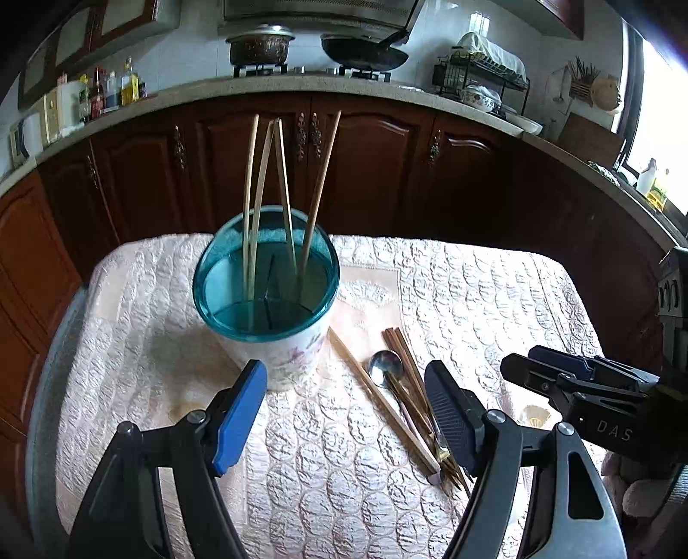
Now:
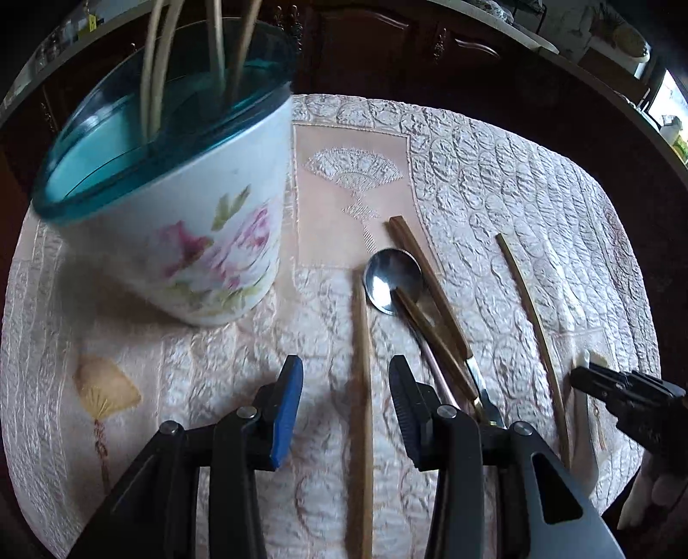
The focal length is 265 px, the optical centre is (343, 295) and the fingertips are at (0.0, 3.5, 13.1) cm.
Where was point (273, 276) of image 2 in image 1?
[316, 365]
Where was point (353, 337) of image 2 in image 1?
[361, 398]
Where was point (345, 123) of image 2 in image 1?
[358, 263]
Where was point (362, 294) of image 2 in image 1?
[366, 375]
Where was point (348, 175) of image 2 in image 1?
[360, 300]
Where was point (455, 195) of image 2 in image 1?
[430, 308]
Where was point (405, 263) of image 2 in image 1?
[392, 358]
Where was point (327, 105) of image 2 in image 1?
[346, 248]
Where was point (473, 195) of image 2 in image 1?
[443, 306]
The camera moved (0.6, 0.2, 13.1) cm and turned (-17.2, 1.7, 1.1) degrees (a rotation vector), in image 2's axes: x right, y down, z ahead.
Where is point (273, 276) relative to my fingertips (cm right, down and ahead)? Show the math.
Match in image 1: (316, 365)
Lens distortion: small
With the camera's turn undone = (316, 365) rotated by (17.2, -1.7, -1.1) degrees = (310, 285)
Parallax in x = 310 - 273 = 37 px
Pixels from centre = 310 - 343 = -33 px
Depth = (focal length * move right - pixels from centre * move ahead) / parallax = (265 * 0.6 - (-33) * 13.1) / 37 = (159 - (-432.3)) / 37 = 591.3 / 37 = 16.0 cm
Right of the camera = (x - centre x) * depth / focal length = (273 - 343) * 16.0 / 265 = -4.2 cm
Down from the camera = (y - centre y) * depth / focal length = (276 - 295) * 16.0 / 265 = -1.1 cm
Offset = (right, down, depth) - fingertips = (-4.2, -1.1, 16.0) - (0.0, 3.5, 13.1) = (-4.2, -4.6, 2.9) cm
Between the fingers? no
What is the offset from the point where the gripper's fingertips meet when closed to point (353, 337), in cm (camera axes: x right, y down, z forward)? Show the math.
Match in image 1: (361, 398)
Lens distortion: too large to triangulate
Depth ≈ 15.1 cm
Right of the camera = (x - centre x) * depth / focal length = (353 - 343) * 15.1 / 265 = 0.6 cm
Down from the camera = (y - centre y) * depth / focal length = (337 - 295) * 15.1 / 265 = 2.4 cm
Offset = (right, down, depth) - fingertips = (0.6, 2.4, 15.1) - (0.0, 3.5, 13.1) = (0.6, -1.1, 2.0) cm
Between the fingers? no
